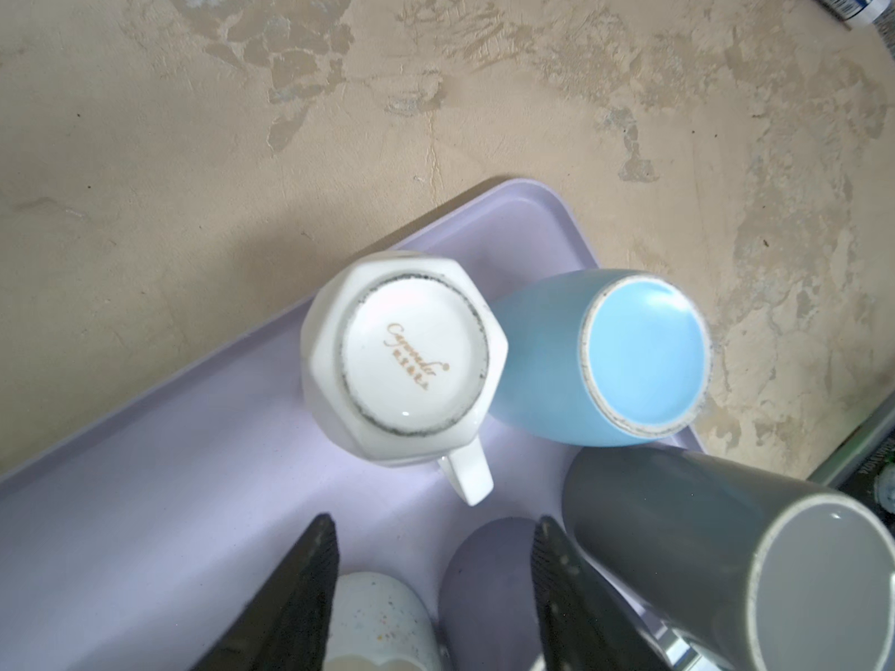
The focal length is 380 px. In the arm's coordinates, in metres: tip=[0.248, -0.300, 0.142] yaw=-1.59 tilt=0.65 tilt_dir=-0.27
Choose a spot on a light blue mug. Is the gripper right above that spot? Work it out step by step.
Light blue mug: pixel (592, 359)
Going straight down, the gripper lands at: (393, 456)
Offset right in the picture ≈ 0.061 m
Offset up in the picture ≈ 0.044 m
Picture right, in the arm's axes = (cos(yaw), sin(yaw)) = (cos(-1.59), sin(-1.59)) = (-0.019, -1.000)
Picture up, in the arm's axes = (-sin(yaw), cos(yaw)) = (1.000, -0.019)
Move = offset right × picture right + offset up × picture up = 0.061 × (-0.019, -1.000) + 0.044 × (1.000, -0.019) = (0.043, -0.062) m
New position = tip + move = (0.248, -0.300) + (0.043, -0.062) = (0.291, -0.362) m
Distance to move = √(0.043² + (-0.062)²) = 0.075 m
Lined up (within 0.02 m)? 0.075 ≥ 0.02, so no
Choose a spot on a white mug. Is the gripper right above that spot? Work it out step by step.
White mug: pixel (403, 363)
Going straight down, the gripper lands at: (393, 456)
Offset right in the picture ≈ -0.007 m, ignoring height (the point only appears right of the landing spot because of the viewpoint)
Offset up in the picture ≈ 0.042 m
Picture right, in the arm's axes = (cos(yaw), sin(yaw)) = (cos(-1.59), sin(-1.59)) = (-0.019, -1.000)
Picture up, in the arm's axes = (-sin(yaw), cos(yaw)) = (1.000, -0.019)
Move = offset right × picture right + offset up × picture up = -0.007 × (-0.019, -1.000) + 0.042 × (1.000, -0.019) = (0.042, 0.006) m
New position = tip + move = (0.248, -0.300) + (0.042, 0.006) = (0.290, -0.294) m
Distance to move = √(0.042² + 0.006²) = 0.042 m
Lined up (within 0.02 m)? 0.042 ≥ 0.02, so no
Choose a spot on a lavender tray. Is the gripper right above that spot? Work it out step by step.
Lavender tray: pixel (126, 510)
Going straight down, the gripper lands at: (393, 456)
Offset right in the picture ≈ -0.133 m
Offset up in the picture ≈ -0.020 m
Picture right, in the arm's axes = (cos(yaw), sin(yaw)) = (cos(-1.59), sin(-1.59)) = (-0.019, -1.000)
Picture up, in the arm's axes = (-sin(yaw), cos(yaw)) = (1.000, -0.019)
Move = offset right × picture right + offset up × picture up = -0.133 × (-0.019, -1.000) + (-0.020) × (1.000, -0.019) = (-0.017, 0.133) m
New position = tip + move = (0.248, -0.300) + (-0.017, 0.133) = (0.231, -0.167) m
Distance to move = √((-0.017)² + 0.133²) = 0.134 m
Lined up (within 0.02 m)? 0.134 ≥ 0.02, so no
